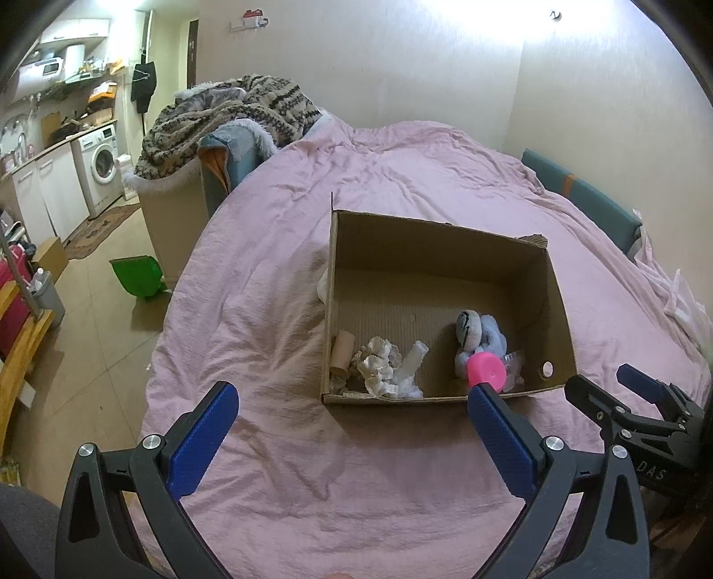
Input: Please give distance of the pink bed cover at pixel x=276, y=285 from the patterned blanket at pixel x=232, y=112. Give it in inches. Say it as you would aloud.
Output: Twenty inches
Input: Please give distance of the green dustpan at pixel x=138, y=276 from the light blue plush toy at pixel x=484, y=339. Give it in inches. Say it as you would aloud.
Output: Forty-six inches
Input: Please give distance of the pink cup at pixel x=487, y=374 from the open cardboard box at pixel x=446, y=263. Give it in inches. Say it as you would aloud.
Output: Six inches
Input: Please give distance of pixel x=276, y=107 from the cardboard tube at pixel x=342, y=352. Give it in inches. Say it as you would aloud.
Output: Thirty-two inches
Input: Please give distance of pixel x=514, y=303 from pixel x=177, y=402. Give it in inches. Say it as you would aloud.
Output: Nineteen inches
